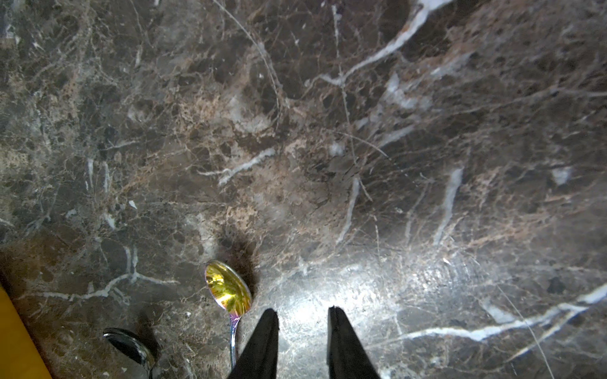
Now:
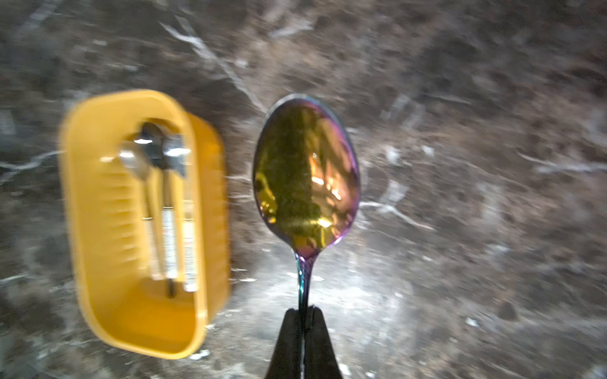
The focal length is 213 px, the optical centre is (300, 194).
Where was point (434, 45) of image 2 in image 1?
[84, 99]
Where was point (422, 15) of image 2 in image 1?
[61, 76]
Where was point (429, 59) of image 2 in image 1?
[88, 114]
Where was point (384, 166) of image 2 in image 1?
[111, 235]
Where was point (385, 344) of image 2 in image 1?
out of view
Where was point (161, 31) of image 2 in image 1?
out of view
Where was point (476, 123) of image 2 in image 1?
[152, 159]
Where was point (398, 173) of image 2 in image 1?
[124, 237]
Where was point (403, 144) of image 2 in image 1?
[112, 207]
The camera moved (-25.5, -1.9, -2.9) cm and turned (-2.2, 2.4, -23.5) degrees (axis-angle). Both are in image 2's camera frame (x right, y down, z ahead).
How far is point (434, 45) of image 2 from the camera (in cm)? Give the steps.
In image 1: (84, 99)
Lens distortion: small, but non-square pixels can throw off triangulation
Depth ~ 18.9 cm
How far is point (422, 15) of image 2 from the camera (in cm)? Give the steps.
In image 1: (61, 76)
Lens distortion: small, but non-square pixels can throw off triangulation
Depth ~ 18.8 cm
